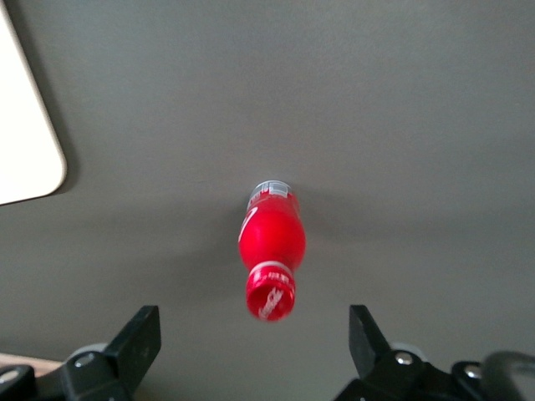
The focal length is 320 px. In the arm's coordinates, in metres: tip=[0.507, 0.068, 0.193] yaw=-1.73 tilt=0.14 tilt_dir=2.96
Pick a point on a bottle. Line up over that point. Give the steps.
Bottle: at (272, 242)
Going straight down, the gripper lands at: (252, 294)
Gap right in the picture ≈ 0.010 m
Gap up in the picture ≈ 0.013 m
Picture right, in the arm's axes = (cos(yaw), sin(yaw)) = (cos(-1.73), sin(-1.73)) = (-0.159, -0.987)
Picture up, in the arm's axes = (-sin(yaw), cos(yaw)) = (0.987, -0.159)
Move = gap right × picture right + gap up × picture up = 0.010 × (-0.159, -0.987) + 0.013 × (0.987, -0.159) = (0.011, -0.012) m
Goal = tip + move = (0.507, 0.068) + (0.011, -0.012) = (0.518, 0.056) m
Length of the move = √(0.011² + (-0.012)²) = 0.016 m
Lined up before the move (within 0.02 m)? 0.016 < 0.02, so yes
